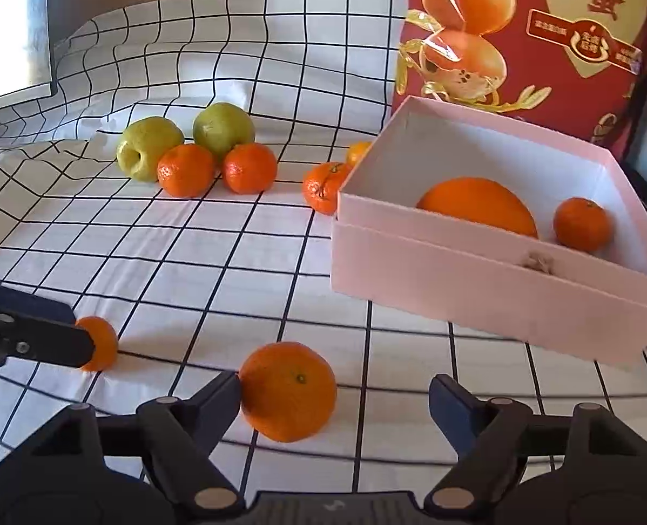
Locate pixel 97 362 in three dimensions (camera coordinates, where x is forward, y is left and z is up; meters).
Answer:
(0.182, 0.119, -0.051)

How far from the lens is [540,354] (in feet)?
0.673

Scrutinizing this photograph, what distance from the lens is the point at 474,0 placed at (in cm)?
28.3

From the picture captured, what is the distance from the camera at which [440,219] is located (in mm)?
189

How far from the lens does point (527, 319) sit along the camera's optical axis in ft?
0.658

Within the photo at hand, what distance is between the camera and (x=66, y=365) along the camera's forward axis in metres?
0.140

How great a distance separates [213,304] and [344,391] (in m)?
0.096

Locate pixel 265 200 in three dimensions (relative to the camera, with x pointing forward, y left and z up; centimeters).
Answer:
(32.3, 4.7, 5.1)

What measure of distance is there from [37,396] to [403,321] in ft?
0.713

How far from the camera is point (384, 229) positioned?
0.668 ft

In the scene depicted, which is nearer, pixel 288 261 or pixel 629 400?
pixel 629 400

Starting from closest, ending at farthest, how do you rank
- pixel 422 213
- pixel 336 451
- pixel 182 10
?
pixel 336 451, pixel 422 213, pixel 182 10

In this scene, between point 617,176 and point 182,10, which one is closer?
point 617,176

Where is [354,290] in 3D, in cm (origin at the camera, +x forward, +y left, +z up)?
(23.6, -1.8, -1.6)

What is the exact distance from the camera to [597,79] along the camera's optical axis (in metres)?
0.275

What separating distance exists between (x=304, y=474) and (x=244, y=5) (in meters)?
0.470

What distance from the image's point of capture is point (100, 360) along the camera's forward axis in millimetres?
184

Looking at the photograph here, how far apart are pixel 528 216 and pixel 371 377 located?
0.402 ft

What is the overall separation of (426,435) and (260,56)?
410mm

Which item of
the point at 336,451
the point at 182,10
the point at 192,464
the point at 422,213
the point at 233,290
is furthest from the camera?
the point at 182,10

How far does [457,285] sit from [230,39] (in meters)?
0.405

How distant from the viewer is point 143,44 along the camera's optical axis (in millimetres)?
398

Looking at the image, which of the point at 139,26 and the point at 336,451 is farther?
the point at 139,26
